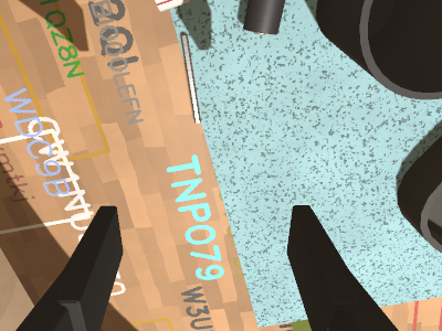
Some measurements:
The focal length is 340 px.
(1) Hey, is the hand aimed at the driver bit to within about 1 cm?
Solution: no
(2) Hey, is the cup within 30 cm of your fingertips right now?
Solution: yes
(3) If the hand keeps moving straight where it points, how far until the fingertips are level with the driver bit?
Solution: 12.3 cm in the pointing direction.
